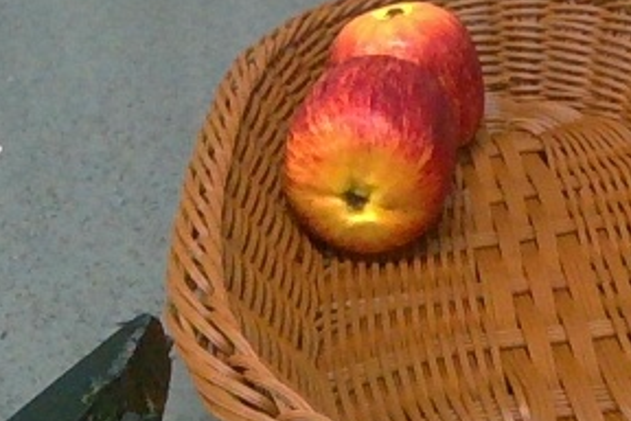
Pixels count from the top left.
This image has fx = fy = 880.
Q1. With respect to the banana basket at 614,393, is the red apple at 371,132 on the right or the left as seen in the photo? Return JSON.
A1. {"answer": "left"}

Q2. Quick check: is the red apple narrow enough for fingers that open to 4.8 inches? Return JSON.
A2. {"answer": true}

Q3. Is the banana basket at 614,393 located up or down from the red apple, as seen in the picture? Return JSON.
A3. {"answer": "down"}

